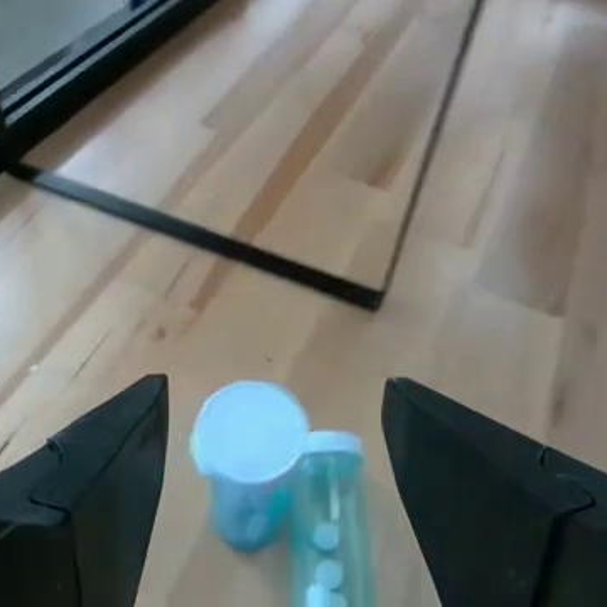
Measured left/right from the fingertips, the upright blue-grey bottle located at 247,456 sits 0.8 centimetres left.
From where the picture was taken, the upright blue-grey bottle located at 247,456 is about 12.2 centimetres away.
